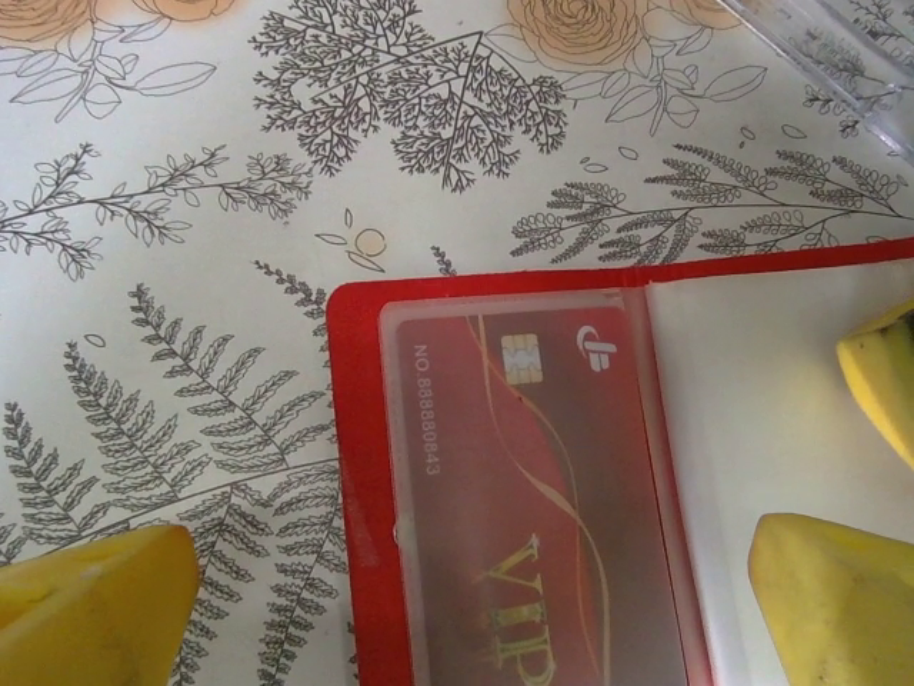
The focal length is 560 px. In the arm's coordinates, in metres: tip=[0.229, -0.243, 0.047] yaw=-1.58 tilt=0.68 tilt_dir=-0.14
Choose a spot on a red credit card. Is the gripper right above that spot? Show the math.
Red credit card: at (531, 536)
Going straight down, the gripper lands at: (457, 529)
Gap right in the picture ~ 0.017 m
Gap up in the picture ~ -0.002 m
Picture right, in the arm's axes = (cos(yaw), sin(yaw)) = (cos(-1.58), sin(-1.58)) = (-0.009, -1.000)
Picture up, in the arm's axes = (-sin(yaw), cos(yaw)) = (1.000, -0.009)
Move = gap right * picture right + gap up * picture up = 0.017 * (-0.009, -1.000) + (-0.002) * (1.000, -0.009) = (-0.002, -0.017) m
New position = tip + move = (0.229, -0.243) + (-0.002, -0.017) = (0.227, -0.260) m
Distance to move = sqrt((-0.002)**2 + (-0.017)**2) = 0.017 m
Lined up (within 0.02 m)? 0.017 < 0.02, so yes
